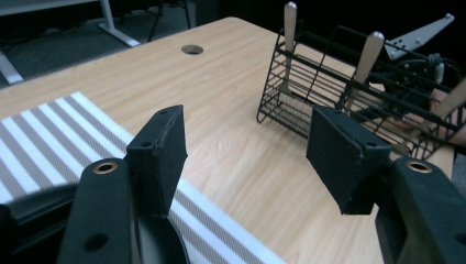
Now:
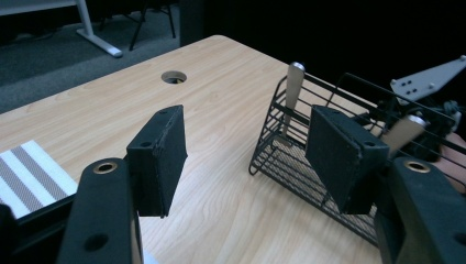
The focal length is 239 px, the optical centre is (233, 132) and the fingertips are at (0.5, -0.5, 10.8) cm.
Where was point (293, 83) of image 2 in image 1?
[289, 21]
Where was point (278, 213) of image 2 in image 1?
[281, 151]
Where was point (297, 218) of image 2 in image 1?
[297, 154]
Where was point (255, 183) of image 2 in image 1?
[262, 128]
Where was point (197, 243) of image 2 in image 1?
[212, 166]
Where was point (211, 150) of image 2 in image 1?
[224, 103]
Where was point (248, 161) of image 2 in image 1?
[256, 112]
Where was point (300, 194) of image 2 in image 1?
[304, 134]
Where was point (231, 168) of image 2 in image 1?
[241, 117]
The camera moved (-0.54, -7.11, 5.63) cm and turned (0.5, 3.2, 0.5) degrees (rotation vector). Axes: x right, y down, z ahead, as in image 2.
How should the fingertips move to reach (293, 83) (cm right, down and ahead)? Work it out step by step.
Same point in image 1: (289, 21)
Lens distortion: small
Corrected for the turn = (289, 21) rotated by (-0.5, -3.2, -0.5) degrees = (274, 24)
Shift in y = 24 - 83 = -59 px
Pixels from centre = 24 - 132 = -108 px
Depth = (focal length * move down - pixels from centre * move ahead) / shift = (239 * (-7.11) - (-108) * 5.63) / (-59) = (-1699.29 - (-608.04)) / (-59) = -1091.25 / (-59) = 18.5 cm
Right of the camera = (x - centre x) * depth / focal length = (293 - 233) * 18.5 / 239 = 4.6 cm
Down from the camera = (y - centre y) * depth / focal length = (83 - 132) * 18.5 / 239 = -3.8 cm
From the fingertips = (right, down, depth) - fingertips = (4.6, -3.8, 18.5) - (0.5, -0.5, 10.8) = (4.1, -3.3, 7.7) cm
If I closed now, would that point be between the fingertips? no
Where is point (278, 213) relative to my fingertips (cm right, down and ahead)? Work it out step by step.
Same point in image 1: (281, 151)
Lens distortion: small
Corrected for the turn = (281, 151) rotated by (-0.5, -3.2, -0.5) degrees = (267, 153)
Shift in y = 153 - 213 = -60 px
Pixels from centre = 153 - 132 = 21 px
Depth = (focal length * move down - pixels from centre * move ahead) / shift = (239 * (-7.11) - 21 * 5.63) / (-60) = (-1699.29 - 118.23) / (-60) = -1817.52 / (-60) = 30.3 cm
Right of the camera: about 5.8 cm
Down from the camera: about 10.4 cm
From the fingertips = (right, down, depth) - fingertips = (5.8, 10.4, 30.3) - (0.5, -0.5, 10.8) = (5.3, 10.9, 19.5) cm
If I closed now, would that point be between the fingertips? no
